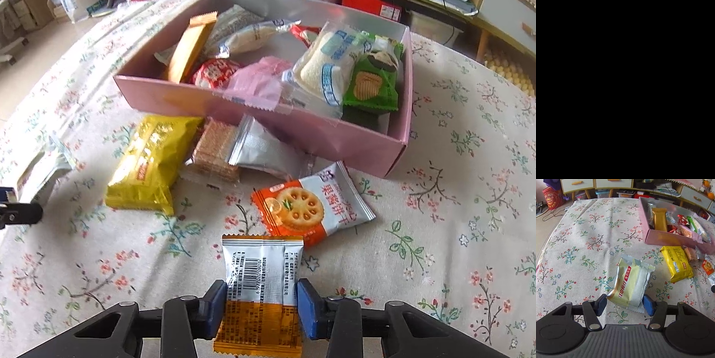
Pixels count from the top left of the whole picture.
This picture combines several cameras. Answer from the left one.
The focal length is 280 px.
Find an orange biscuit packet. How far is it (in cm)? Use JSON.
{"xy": [310, 205], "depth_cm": 18.5}
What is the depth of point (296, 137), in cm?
19.9
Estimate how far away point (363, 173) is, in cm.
20.5
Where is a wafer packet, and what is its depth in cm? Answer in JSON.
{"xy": [214, 151], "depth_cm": 19.2}
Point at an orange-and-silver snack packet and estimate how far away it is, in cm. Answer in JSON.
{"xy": [262, 289], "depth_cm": 13.5}
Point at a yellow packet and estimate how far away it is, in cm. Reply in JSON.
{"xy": [150, 166], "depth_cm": 18.7}
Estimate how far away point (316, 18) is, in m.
0.269
